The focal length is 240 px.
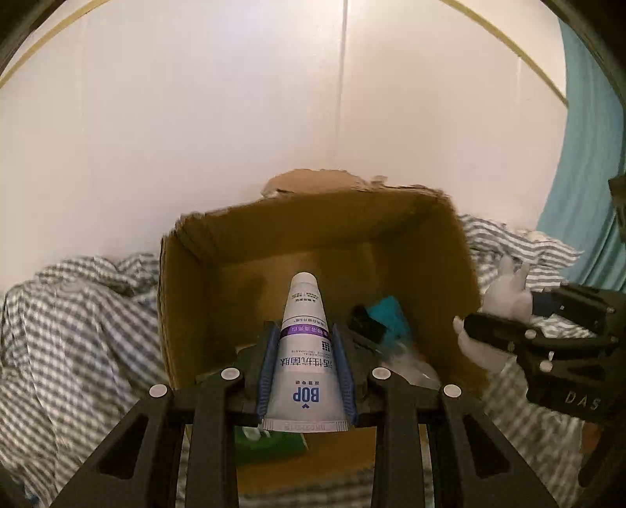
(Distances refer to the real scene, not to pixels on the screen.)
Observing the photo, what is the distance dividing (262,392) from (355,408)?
1.24 inches

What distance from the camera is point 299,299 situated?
12.8 cm

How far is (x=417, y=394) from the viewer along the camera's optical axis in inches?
2.65

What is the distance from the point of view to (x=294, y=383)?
83 mm

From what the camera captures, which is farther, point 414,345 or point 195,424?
point 414,345

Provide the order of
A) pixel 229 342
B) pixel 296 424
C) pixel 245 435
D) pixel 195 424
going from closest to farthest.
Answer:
pixel 195 424 → pixel 296 424 → pixel 245 435 → pixel 229 342

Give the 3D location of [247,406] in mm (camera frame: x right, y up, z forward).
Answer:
(-20, -47, 65)

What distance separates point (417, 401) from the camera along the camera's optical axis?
0.064m

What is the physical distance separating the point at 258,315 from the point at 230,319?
0.112ft

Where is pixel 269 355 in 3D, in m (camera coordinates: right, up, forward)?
(-0.016, -0.038, 0.090)

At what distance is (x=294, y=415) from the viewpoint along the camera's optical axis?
73 mm

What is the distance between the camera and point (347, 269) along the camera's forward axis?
0.990 ft

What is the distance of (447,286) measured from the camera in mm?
213

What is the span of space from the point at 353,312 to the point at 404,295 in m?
0.067

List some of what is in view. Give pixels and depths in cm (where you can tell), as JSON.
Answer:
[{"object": "soft white toothpaste tube", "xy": [306, 351], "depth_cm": 9.6}, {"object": "open cardboard box", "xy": [462, 281], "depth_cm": 19.5}, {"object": "rumpled grey-and-white checked cloth", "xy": [71, 331]}]

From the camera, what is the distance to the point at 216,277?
0.908ft

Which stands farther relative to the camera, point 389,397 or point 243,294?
point 243,294

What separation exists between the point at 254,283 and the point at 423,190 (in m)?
0.212
